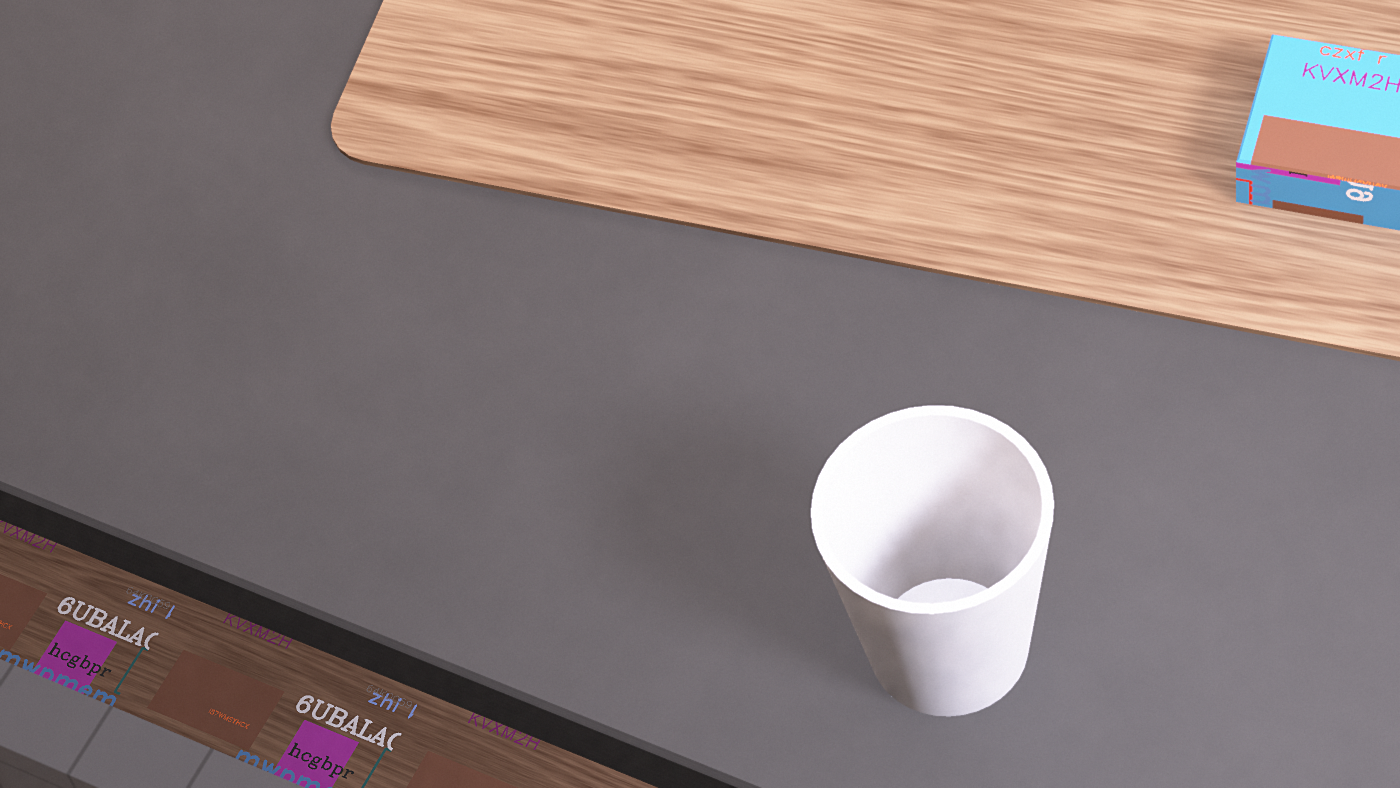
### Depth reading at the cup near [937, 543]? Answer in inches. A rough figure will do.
Depth: 44 inches.

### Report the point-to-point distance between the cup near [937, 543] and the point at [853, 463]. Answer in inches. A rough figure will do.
The distance is about 2 inches.

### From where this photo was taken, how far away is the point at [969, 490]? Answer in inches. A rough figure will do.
43 inches or so.

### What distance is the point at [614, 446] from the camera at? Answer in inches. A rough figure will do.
About 46 inches.

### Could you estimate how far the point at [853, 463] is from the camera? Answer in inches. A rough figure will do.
Somewhere near 42 inches.

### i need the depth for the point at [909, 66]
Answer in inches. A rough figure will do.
48 inches from the camera.

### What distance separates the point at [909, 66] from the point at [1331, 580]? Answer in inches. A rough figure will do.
About 9 inches, straight-line.

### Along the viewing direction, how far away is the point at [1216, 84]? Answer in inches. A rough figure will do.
About 48 inches from the camera.

